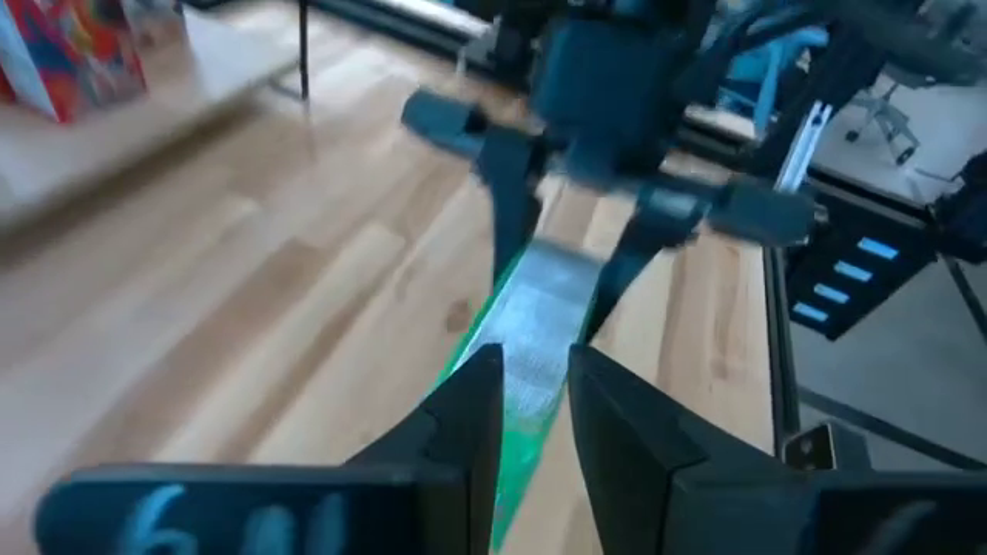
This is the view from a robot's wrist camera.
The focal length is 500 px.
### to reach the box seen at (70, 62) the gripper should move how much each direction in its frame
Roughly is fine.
left: 31 cm / up: 8 cm / forward: 28 cm

